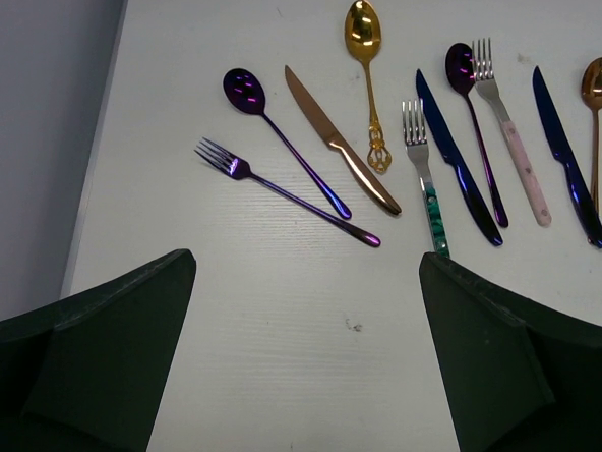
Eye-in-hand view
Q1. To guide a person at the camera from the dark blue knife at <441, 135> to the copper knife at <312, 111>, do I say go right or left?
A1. left

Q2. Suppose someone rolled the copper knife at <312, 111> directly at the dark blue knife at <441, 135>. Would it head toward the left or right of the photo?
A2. right

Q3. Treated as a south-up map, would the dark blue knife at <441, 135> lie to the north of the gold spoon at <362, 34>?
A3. yes

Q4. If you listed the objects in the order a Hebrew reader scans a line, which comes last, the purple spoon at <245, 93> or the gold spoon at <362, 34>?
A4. the purple spoon

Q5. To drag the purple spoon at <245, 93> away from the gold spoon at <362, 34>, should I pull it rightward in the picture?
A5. no

